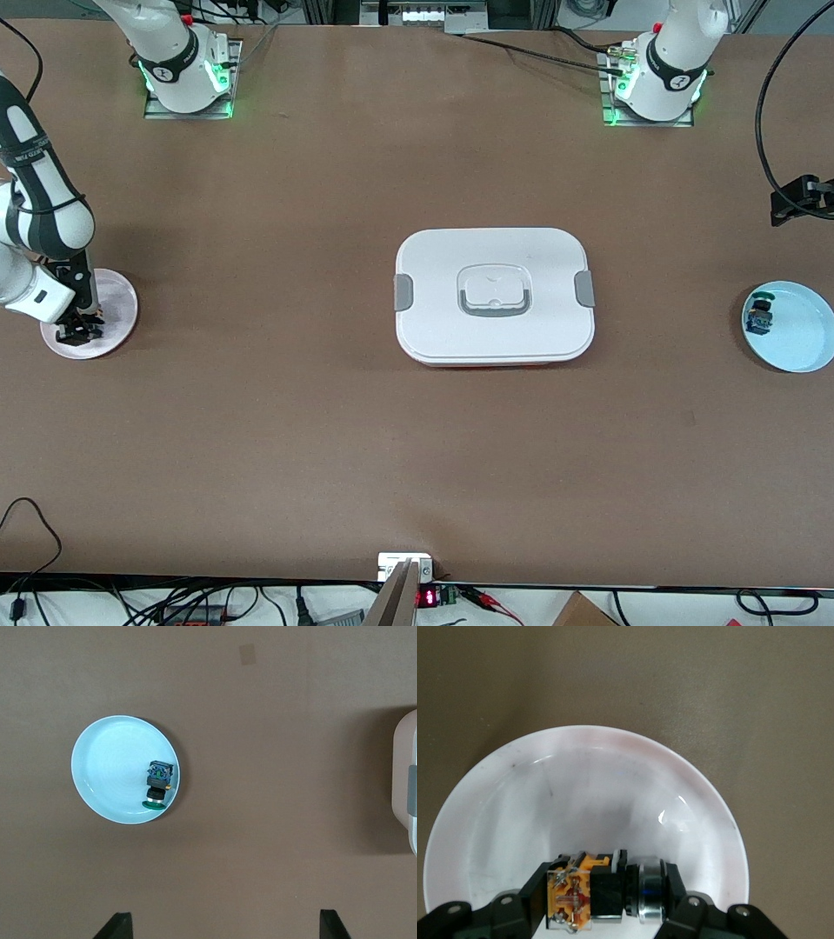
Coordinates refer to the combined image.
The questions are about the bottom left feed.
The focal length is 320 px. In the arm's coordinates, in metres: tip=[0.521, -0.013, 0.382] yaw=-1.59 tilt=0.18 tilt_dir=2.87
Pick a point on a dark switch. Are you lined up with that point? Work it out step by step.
Dark switch: at (158, 783)
Where the gripper would land: (251, 773)
Error right in the image ≈ -0.153 m
Error up in the image ≈ -0.008 m
Image right, in the arm's axes = (cos(yaw), sin(yaw)) = (cos(-1.59), sin(-1.59)) = (-0.019, -1.000)
Image up, in the arm's axes = (-sin(yaw), cos(yaw)) = (1.000, -0.019)
Move = error right × image right + error up × image up = -0.153 × (-0.019, -1.000) + (-0.008) × (1.000, -0.019) = (-0.005, 0.153) m
Target = tip + move = (0.521, -0.013) + (-0.005, 0.153) = (0.516, 0.140) m
Distance to move = √((-0.005)² + 0.153²) = 0.153 m
Lined up (within 0.02 m)? 0.153 ≥ 0.02, so no
